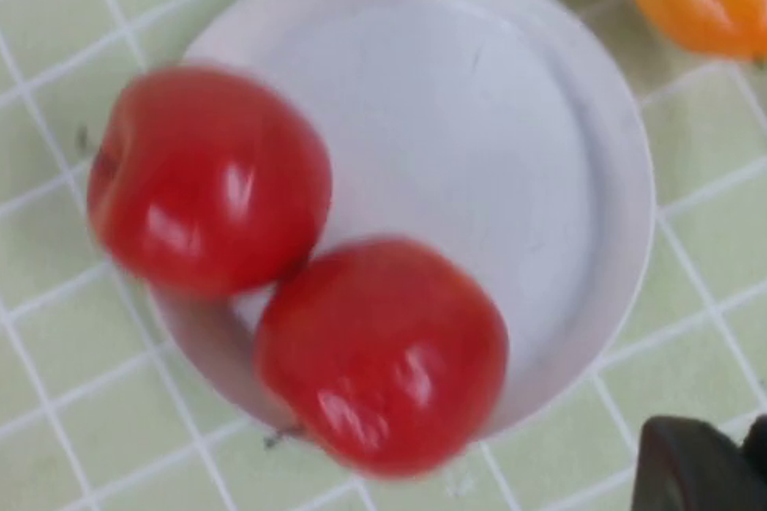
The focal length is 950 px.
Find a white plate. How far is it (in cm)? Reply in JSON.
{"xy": [478, 120], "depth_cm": 35.8}
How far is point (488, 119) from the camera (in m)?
0.357
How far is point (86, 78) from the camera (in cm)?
38.7
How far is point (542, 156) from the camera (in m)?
0.353
